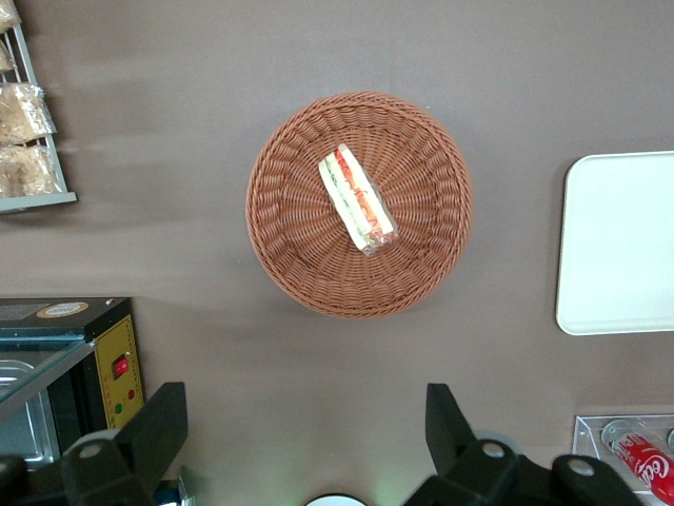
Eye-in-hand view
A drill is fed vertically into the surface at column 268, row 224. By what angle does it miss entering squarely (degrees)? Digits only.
57
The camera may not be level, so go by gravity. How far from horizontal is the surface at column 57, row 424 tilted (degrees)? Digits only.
8
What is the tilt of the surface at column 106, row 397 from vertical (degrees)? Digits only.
2
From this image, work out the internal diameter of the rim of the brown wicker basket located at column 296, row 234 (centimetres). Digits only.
27
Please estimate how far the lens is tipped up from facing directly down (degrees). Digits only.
13
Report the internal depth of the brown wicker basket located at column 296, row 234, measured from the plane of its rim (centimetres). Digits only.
5
